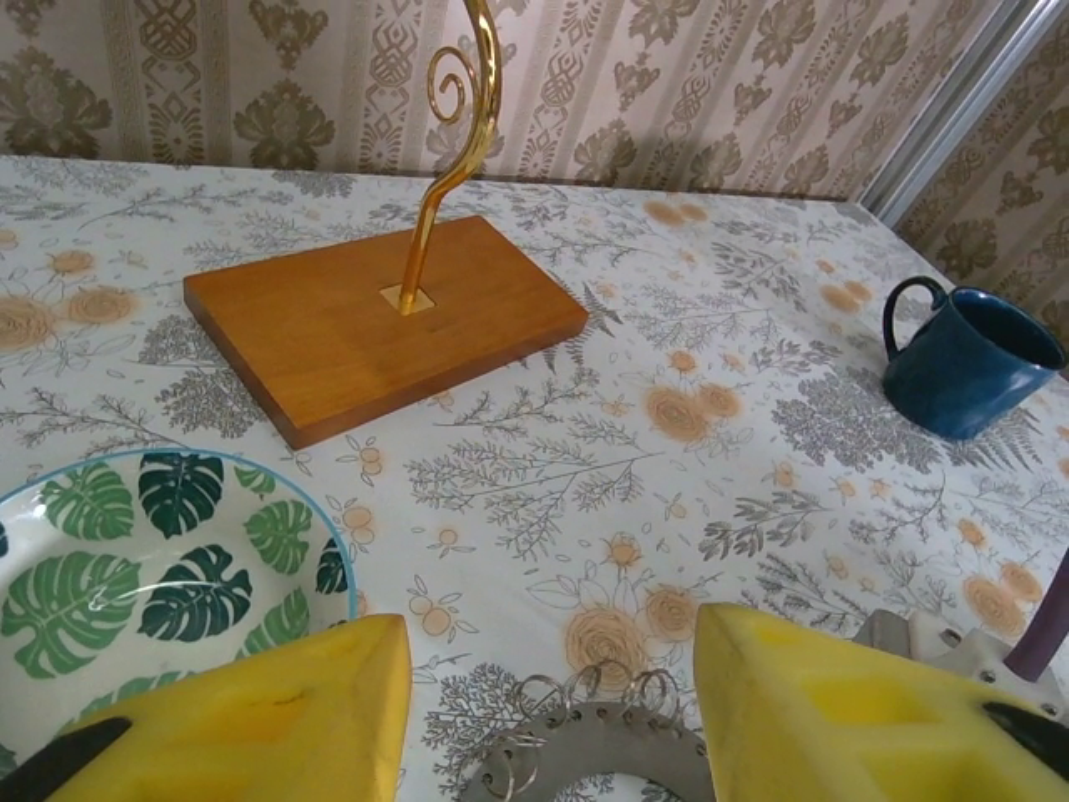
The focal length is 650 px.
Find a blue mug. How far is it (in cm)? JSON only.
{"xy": [981, 355], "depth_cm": 44.0}
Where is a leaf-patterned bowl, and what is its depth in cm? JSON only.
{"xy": [157, 567], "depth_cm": 24.4}
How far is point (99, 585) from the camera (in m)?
0.233
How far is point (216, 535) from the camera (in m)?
0.248
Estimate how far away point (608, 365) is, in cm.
43.2
